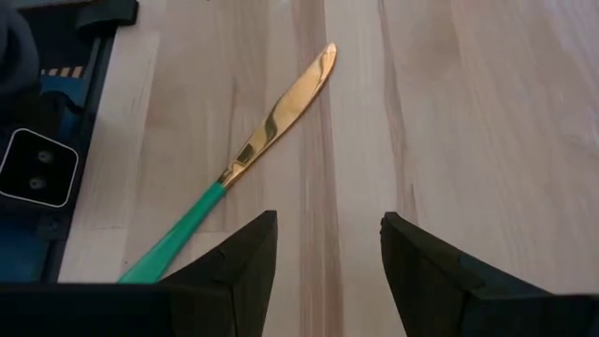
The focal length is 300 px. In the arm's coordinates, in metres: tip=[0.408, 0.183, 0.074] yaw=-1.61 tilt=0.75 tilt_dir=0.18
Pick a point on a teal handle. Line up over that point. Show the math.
Teal handle: pixel (146, 271)
Spot straight below the gripper: (345, 247)
Gap right in the picture ~ -0.125 m
Gap up in the picture ~ -0.015 m
Picture right, in the arm's axes = (cos(yaw), sin(yaw)) = (cos(-1.61), sin(-1.61)) = (-0.039, -0.999)
Picture up, in the arm's axes = (-sin(yaw), cos(yaw)) = (0.999, -0.039)
Move = gap right * picture right + gap up * picture up = -0.125 * (-0.039, -0.999) + (-0.015) * (0.999, -0.039) = (-0.010, 0.125) m
New position = tip + move = (0.408, 0.183) + (-0.010, 0.125) = (0.398, 0.308) m
Length of the move = sqrt((-0.010)**2 + 0.125**2) = 0.125 m
Already lined up (within 0.02 m)? 0.125 >= 0.02, so no
